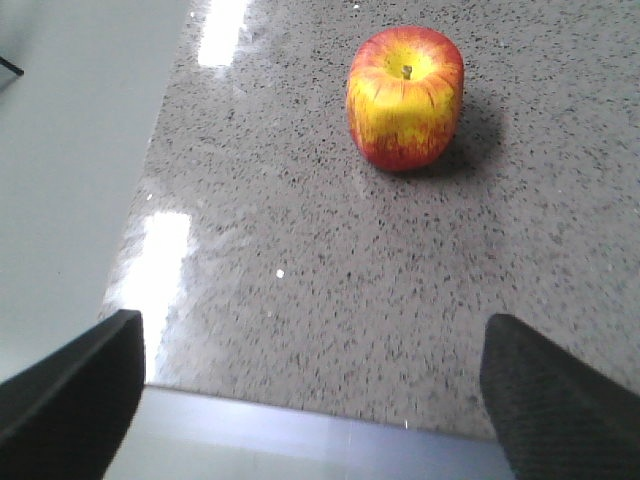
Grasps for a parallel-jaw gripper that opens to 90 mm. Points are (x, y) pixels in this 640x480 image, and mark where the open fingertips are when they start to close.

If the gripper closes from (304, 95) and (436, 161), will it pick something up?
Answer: No

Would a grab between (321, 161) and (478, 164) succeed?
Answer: No

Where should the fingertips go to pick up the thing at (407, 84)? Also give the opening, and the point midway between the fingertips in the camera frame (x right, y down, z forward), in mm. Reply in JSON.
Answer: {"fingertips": [[329, 98], [479, 108]], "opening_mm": 86, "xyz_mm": [49, -69, 286]}

